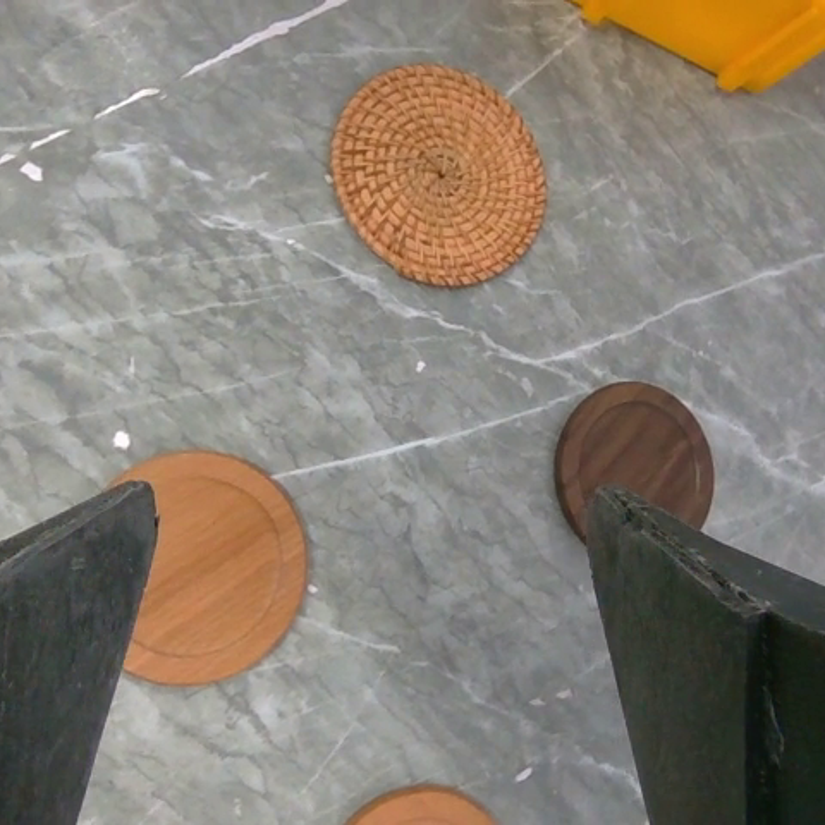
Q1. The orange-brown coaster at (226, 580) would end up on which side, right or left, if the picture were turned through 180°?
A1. Right.

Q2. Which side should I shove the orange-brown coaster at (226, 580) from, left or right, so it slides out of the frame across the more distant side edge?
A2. Left.

